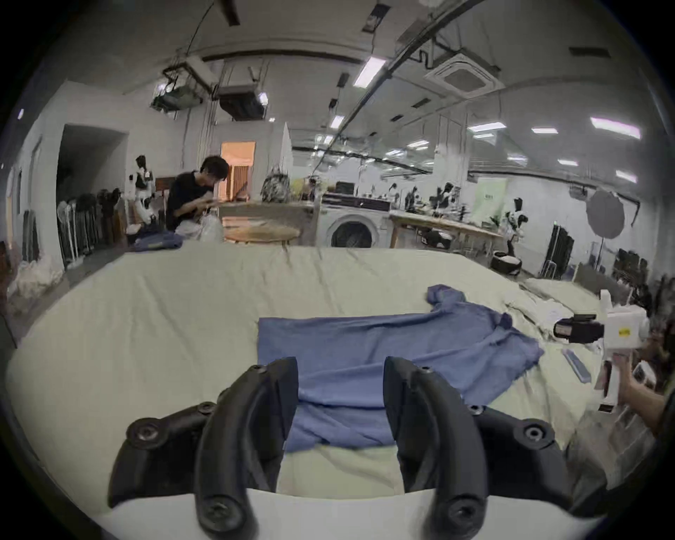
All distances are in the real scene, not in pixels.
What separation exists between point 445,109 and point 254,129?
6.050 metres

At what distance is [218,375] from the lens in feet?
0.852

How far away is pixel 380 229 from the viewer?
1.660 metres

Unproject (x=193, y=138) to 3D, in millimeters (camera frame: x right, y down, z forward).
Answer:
(-4207, -3850, 3962)

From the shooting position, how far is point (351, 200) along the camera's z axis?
1.516m

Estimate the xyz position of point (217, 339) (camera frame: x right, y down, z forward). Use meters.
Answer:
(-0.236, 0.135, 0.333)

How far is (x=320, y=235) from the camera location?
5.206 ft

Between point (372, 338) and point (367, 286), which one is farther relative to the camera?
point (367, 286)

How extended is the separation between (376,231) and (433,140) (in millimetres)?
7195

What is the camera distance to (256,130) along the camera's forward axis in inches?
194.14

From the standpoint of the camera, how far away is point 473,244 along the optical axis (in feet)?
14.185

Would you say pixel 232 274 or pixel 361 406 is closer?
pixel 361 406

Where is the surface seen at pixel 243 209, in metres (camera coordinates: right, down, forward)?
(-0.761, -0.493, 1.460)

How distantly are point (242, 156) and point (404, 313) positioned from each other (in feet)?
22.253

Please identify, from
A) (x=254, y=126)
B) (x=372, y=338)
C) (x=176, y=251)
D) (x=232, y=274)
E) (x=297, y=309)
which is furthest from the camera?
(x=254, y=126)

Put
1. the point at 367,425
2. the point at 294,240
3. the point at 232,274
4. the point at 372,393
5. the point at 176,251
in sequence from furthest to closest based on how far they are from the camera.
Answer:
the point at 294,240
the point at 176,251
the point at 232,274
the point at 372,393
the point at 367,425

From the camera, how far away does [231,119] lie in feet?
14.931

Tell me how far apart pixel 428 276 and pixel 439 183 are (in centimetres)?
686.2

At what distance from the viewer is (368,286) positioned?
639mm

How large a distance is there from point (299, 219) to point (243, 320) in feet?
4.604

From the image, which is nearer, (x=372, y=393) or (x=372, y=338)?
(x=372, y=393)

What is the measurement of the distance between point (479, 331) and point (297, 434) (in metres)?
0.494

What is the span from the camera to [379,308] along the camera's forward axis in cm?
52.2
